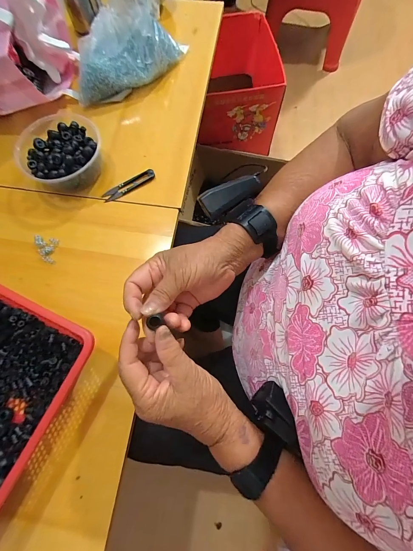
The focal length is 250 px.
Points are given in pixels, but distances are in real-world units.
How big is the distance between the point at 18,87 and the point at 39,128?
0.259 feet

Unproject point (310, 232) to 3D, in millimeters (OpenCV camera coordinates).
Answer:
(92, -38, 219)

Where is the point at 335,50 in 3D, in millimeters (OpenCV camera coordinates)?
(645, -1125, 1249)

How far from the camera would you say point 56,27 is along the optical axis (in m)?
0.53

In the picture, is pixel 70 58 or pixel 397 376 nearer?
pixel 397 376

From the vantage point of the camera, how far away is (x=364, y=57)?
1247mm

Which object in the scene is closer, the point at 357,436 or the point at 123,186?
the point at 357,436

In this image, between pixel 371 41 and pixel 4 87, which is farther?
pixel 371 41

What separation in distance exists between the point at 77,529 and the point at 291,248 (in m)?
0.42

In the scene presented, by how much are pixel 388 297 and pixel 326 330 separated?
52 mm

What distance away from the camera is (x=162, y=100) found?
1.777 ft

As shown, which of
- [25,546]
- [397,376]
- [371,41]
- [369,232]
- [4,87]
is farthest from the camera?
[371,41]

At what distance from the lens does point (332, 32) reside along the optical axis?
1171mm

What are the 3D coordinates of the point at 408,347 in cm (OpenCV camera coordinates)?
(11.9, 4.2, 14.7)

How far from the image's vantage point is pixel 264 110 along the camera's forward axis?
0.80 m

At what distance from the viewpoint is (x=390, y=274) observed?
160 mm

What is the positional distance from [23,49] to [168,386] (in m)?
0.69

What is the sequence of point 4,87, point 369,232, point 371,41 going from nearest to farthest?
point 369,232 < point 4,87 < point 371,41

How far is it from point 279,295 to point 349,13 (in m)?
1.55

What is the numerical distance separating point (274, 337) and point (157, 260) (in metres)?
0.15

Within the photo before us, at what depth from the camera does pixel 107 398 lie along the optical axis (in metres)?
0.35

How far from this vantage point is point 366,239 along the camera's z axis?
0.18m

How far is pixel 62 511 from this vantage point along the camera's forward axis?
313mm
